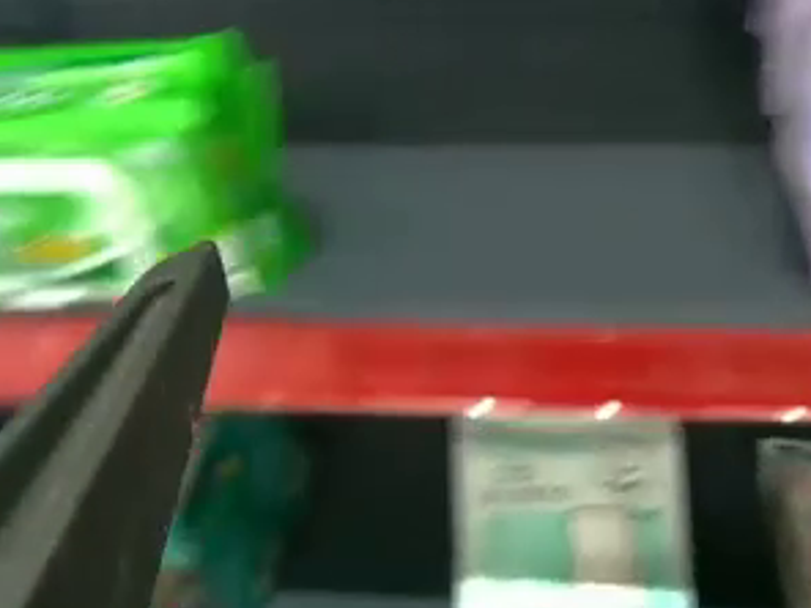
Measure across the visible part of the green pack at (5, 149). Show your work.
True size ~ 10.8 cm
Opposite edges: (0, 47), (15, 304)
Size in the image = sqrt((15 - 0)**2 + (304 - 47)**2) = 257 px
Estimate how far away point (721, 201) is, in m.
0.439
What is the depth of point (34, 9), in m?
0.612
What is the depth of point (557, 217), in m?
0.434
